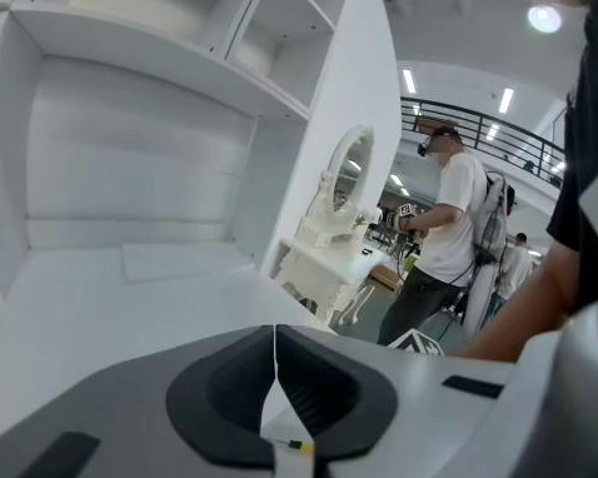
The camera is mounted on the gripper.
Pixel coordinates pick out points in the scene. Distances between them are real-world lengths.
Distance of the spot at pixel column 187, row 353 relative to the spot at pixel column 299, row 399?
6.4 cm.
please estimate depth for the spot at pixel column 358, row 303
173.2 cm.
Along the optical axis, what's the offset from the spot at pixel column 174, row 345 to the spot at pixel column 182, row 308?
8.6 cm.
Say which is more distant from the camera: the spot at pixel column 423, row 109 or the spot at pixel column 187, row 353.
The spot at pixel column 423, row 109.
